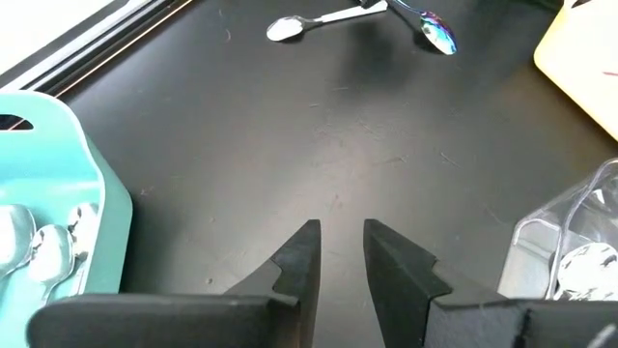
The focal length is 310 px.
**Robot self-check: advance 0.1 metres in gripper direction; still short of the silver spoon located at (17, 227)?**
Yes

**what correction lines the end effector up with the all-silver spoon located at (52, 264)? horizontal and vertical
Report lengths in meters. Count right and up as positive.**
(-0.23, -0.10)

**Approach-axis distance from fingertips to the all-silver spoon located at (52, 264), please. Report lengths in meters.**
0.12

